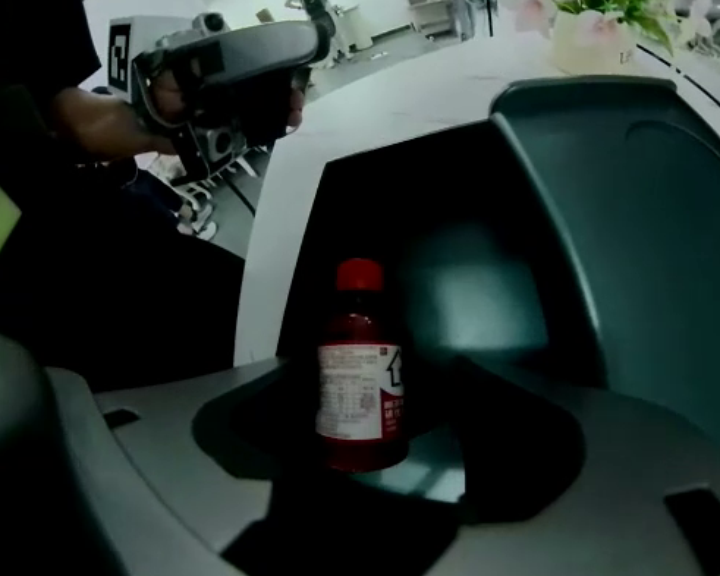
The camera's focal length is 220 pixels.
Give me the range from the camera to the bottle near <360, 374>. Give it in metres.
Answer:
0.085 m.
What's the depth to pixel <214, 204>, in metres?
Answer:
2.138 m.
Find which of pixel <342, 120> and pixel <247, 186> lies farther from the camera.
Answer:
Pixel <247, 186>.
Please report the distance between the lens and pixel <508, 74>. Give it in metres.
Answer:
0.167 m.
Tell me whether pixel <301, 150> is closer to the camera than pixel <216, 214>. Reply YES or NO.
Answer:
YES.
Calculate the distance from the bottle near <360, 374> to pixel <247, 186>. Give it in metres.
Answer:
2.224 m.
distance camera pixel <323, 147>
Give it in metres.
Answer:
0.257 m.
